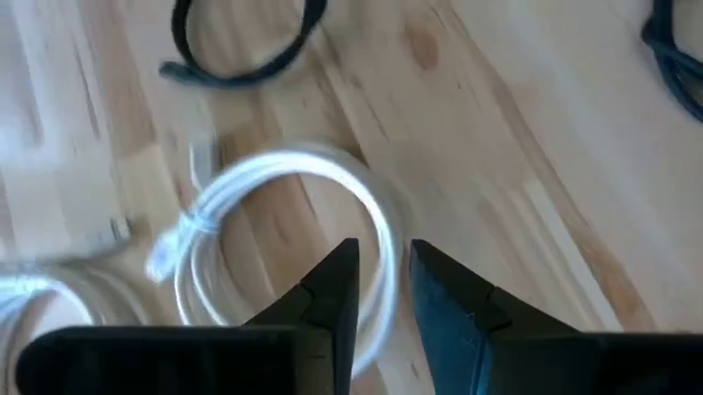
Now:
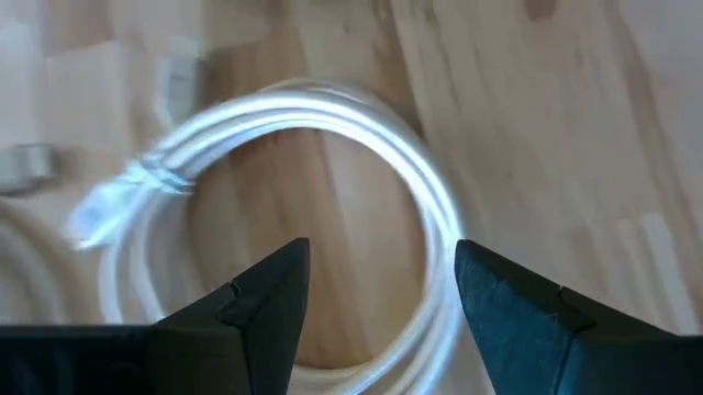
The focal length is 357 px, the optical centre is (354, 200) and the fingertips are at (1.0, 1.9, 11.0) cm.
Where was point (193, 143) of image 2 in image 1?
[217, 197]
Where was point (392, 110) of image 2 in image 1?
[343, 150]
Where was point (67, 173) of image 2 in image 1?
[140, 232]
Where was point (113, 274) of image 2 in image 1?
[181, 295]
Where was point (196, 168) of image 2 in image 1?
[220, 214]
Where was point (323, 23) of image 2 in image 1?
[289, 102]
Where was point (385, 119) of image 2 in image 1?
[340, 158]
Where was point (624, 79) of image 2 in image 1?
[493, 94]
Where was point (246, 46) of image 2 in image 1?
[241, 127]
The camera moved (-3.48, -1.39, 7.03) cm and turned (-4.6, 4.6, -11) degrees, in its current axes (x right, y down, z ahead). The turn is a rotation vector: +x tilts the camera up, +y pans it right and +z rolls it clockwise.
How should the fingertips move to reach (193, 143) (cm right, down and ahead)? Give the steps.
In image 1: (217, 197)
Lens distortion: small
With the camera's turn undone = (217, 197) rotated by (4.6, -4.6, 11) degrees = (188, 138)
Disparity in x = 188 − 193 = -5 px, too small to triangulate
Depth ≈ 13.9 cm
Right of the camera = (x − centre x) × depth ÷ focal length = (193 − 354) × 13.9 ÷ 357 = -6.3 cm
Down from the camera = (y − centre y) × depth ÷ focal length = (143 − 200) × 13.9 ÷ 357 = -2.2 cm
From the fingertips = (right, down, depth) − fingertips = (-6.3, -2.2, 13.9) − (1.0, 1.9, 11.0) = (-7.3, -4.1, 2.9) cm
Between the fingers? no
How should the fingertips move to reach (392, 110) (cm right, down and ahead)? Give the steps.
In image 1: (343, 150)
Lens distortion: small
With the camera's turn undone = (343, 150) rotated by (4.6, -4.6, 11) degrees = (327, 116)
Disparity in x = 327 − 392 = -65 px
Pixels from centre = 327 − 354 = -27 px
Depth = (focal length × move right − pixels from centre × move ahead) ÷ disparity = (357 × (-3.48) − (-27) × 7.03) ÷ (-65) = (-1242.36 − (-189.81)) ÷ (-65) = -1052.55 ÷ (-65) = 16.2 cm
Right of the camera = (x − centre x) × depth ÷ focal length = (392 − 354) × 16.2 ÷ 357 = 1.7 cm
Down from the camera = (y − centre y) × depth ÷ focal length = (110 − 200) × 16.2 ÷ 357 = -4.1 cm
From the fingertips = (right, down, depth) − fingertips = (1.7, -4.1, 16.2) − (1.0, 1.9, 11.0) = (0.7, -6.0, 5.2) cm
Between the fingers? no
